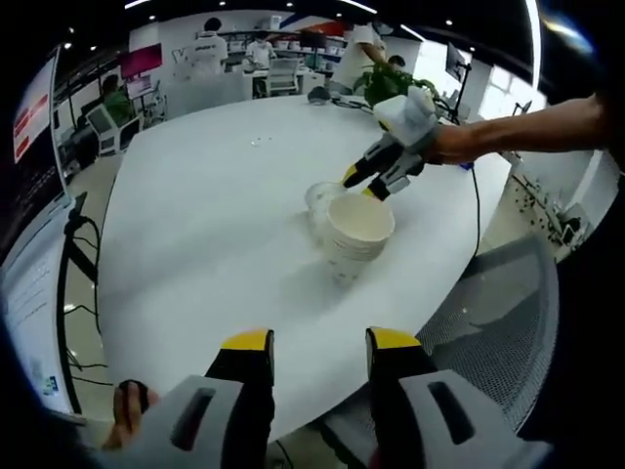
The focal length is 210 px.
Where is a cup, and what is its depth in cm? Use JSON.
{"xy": [358, 229], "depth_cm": 21.6}
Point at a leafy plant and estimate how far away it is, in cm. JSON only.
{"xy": [385, 83], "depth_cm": 60.9}
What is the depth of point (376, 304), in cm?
26.7
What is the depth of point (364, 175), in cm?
33.8
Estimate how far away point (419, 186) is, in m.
0.487
